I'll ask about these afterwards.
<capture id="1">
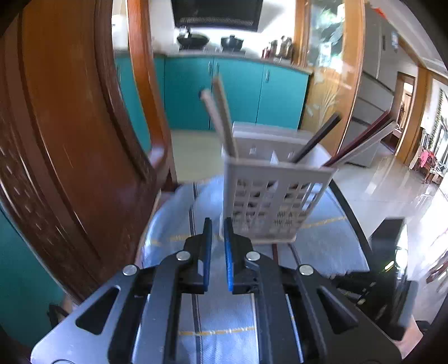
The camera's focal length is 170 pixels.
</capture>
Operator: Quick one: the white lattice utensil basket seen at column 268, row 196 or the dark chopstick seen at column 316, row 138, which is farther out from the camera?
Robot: the white lattice utensil basket
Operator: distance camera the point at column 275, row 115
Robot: That's 146 cm.
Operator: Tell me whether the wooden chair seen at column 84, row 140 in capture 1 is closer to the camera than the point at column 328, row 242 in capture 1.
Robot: yes
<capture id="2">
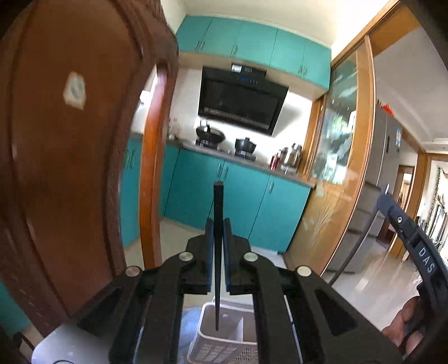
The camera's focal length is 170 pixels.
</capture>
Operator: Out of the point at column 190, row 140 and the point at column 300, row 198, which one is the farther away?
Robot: The point at column 190, row 140 lies farther out.
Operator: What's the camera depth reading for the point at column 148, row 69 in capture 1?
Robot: It's 22 cm away.
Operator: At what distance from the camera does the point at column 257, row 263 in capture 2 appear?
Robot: Its depth is about 8 cm.
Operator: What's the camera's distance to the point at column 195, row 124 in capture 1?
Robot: That's 158 cm.
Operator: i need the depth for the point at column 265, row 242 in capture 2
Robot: It's about 158 cm away.
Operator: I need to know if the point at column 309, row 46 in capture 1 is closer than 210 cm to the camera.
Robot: yes
